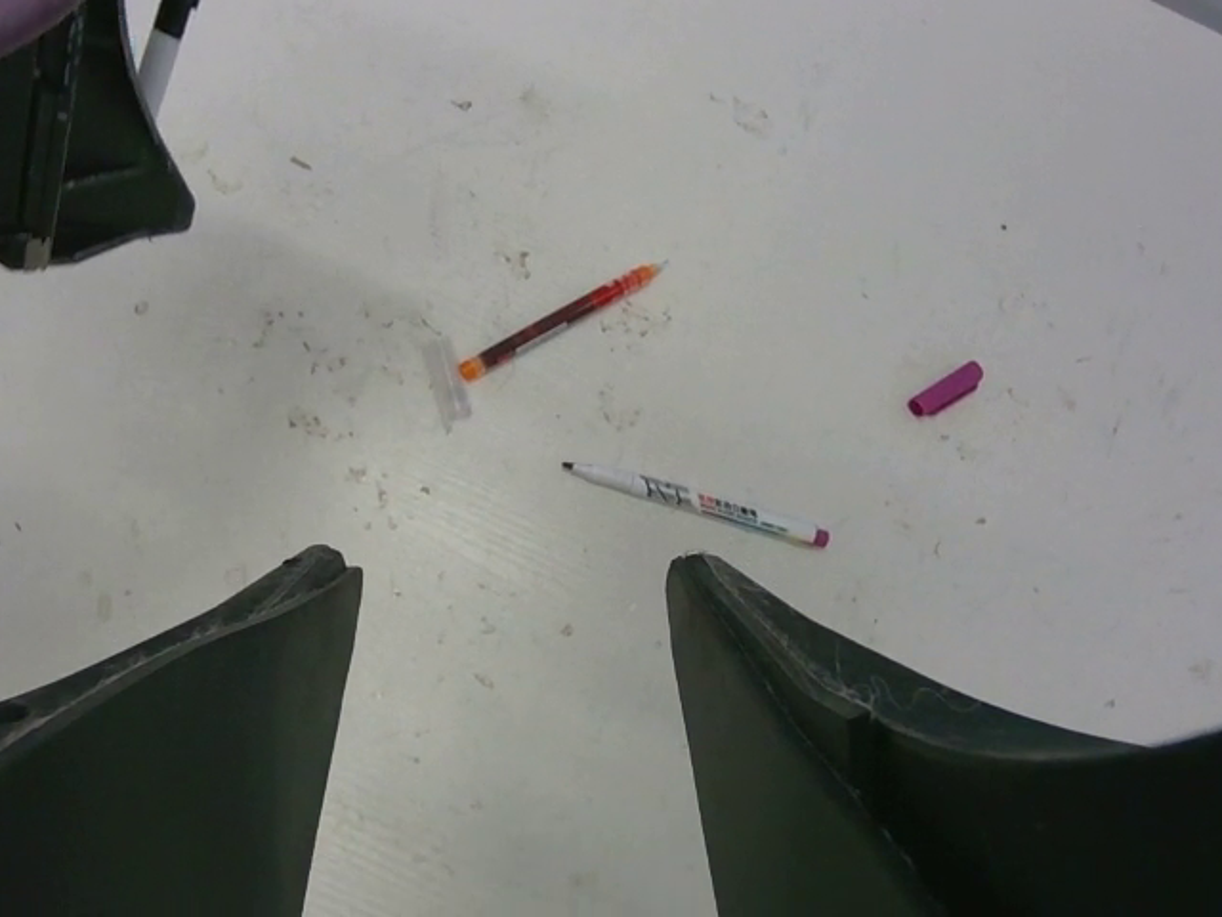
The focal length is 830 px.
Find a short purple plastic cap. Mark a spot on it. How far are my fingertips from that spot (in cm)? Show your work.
Where the fingertips would meet: at (507, 559), depth ≈ 14.9 cm
Short purple plastic cap: at (944, 388), depth ≈ 42.7 cm
Ahead = object depth − fingertip depth = 42.7 − 14.9 = 27.8 cm
Right of the fingertips ≈ 22.0 cm
Down from the fingertips ≈ -5.4 cm
Distance = √(ahead² + right² + down²) = √(27.8² + 22.0² + (-5.4)²) = 35.9 cm
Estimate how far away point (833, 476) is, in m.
0.418
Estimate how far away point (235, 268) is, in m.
0.414
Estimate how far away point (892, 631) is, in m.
0.403
